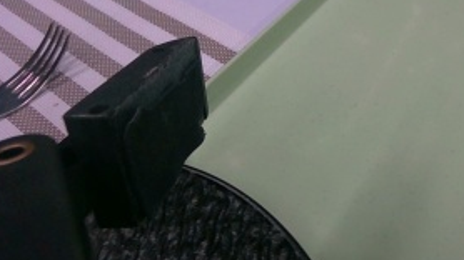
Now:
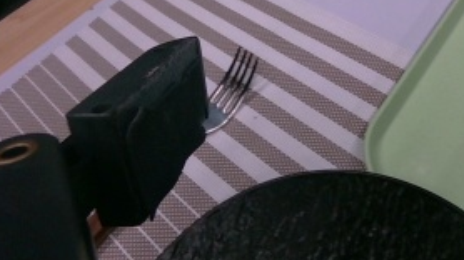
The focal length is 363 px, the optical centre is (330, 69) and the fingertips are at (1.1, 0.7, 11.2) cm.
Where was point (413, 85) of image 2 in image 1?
[249, 71]
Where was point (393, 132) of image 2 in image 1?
[213, 121]
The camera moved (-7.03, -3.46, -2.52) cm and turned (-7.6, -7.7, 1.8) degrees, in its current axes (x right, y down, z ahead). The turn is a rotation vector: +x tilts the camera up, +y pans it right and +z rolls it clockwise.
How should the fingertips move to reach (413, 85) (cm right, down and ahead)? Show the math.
Same point in image 1: (249, 71)
Lens distortion: small
With the camera's turn undone = (249, 71) rotated by (7.6, 7.7, -1.8) degrees = (298, 25)
Disparity in x = 298 − 413 = -115 px
Pixels from centre = 298 − 330 = -32 px
Depth = (focal length × move right − pixels from centre × move ahead) / disparity = (363 × (-7.03) − (-32) × (-2.52)) / (-115) = (-2551.89 − 80.64) / (-115) = -2632.53 / (-115) = 22.9 cm
Right of the camera = (x − centre x) × depth / focal length = (413 − 330) × 22.9 / 363 = 5.2 cm
Down from the camera = (y − centre y) × depth / focal length = (85 − 69) × 22.9 / 363 = 1.0 cm
From the fingertips = (right, down, depth) − fingertips = (5.2, 1.0, 22.9) − (1.1, 0.7, 11.2) = (4.1, 0.3, 11.7) cm
Would closing now pinch that exact spot? no
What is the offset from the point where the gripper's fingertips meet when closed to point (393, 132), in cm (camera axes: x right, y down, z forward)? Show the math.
Same point in image 1: (213, 121)
Lens distortion: small
With the camera's turn undone = (213, 121) rotated by (7.6, 7.7, -1.8) degrees = (267, 74)
Disparity in x = 267 − 393 = -126 px
Pixels from centre = 267 − 330 = -63 px
Depth = (focal length × move right − pixels from centre × move ahead) / disparity = (363 × (-7.03) − (-63) × (-2.52)) / (-126) = (-2551.89 − 158.76) / (-126) = -2710.65 / (-126) = 21.5 cm
Right of the camera = (x − centre x) × depth / focal length = (393 − 330) × 21.5 / 363 = 3.7 cm
Down from the camera = (y − centre y) × depth / focal length = (132 − 69) × 21.5 / 363 = 3.7 cm
From the fingertips = (right, down, depth) − fingertips = (3.7, 3.7, 21.5) − (1.1, 0.7, 11.2) = (2.6, 3.0, 10.3) cm
Would closing now pinch that exact spot? no
